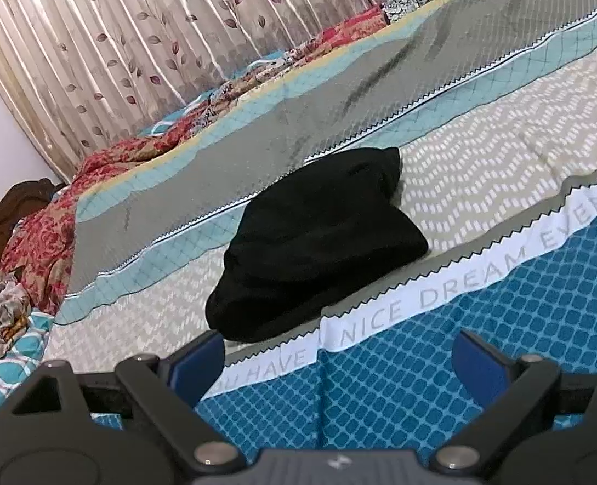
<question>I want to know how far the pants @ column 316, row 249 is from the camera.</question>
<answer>40.4 cm.</answer>
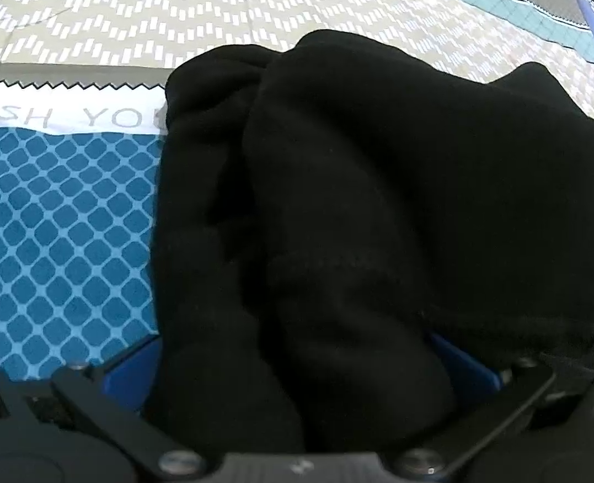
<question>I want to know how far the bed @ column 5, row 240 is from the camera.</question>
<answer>14.6 cm.</answer>
